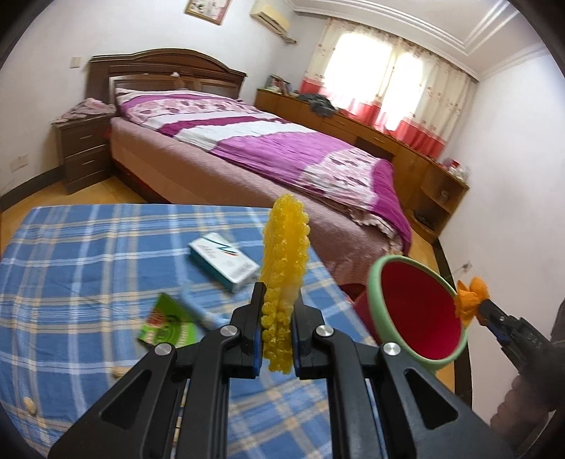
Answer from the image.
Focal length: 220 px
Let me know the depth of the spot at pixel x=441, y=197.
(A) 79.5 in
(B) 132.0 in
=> (A)
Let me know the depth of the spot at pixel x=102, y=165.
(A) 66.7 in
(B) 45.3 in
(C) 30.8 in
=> (B)
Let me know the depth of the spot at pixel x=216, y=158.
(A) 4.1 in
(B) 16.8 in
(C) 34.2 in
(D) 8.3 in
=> (C)
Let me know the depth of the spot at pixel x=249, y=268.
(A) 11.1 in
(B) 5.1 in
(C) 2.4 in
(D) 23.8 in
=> (A)
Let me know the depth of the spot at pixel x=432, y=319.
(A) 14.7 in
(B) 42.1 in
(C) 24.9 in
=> (A)
